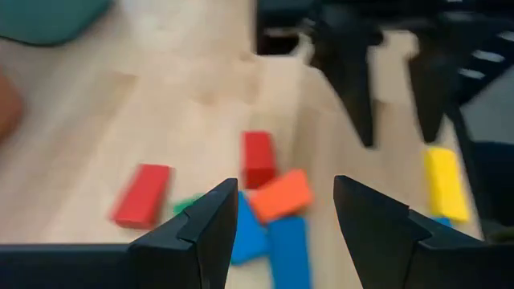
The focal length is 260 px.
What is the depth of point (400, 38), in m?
0.387
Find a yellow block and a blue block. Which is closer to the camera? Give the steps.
Yellow block: at (448, 204), depth ~ 23.7 cm
Blue block: at (287, 228), depth ~ 20.5 cm
Comparison: 20.5 < 23.7
Closer: blue block
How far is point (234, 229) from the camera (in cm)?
9.7
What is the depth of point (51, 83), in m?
0.281
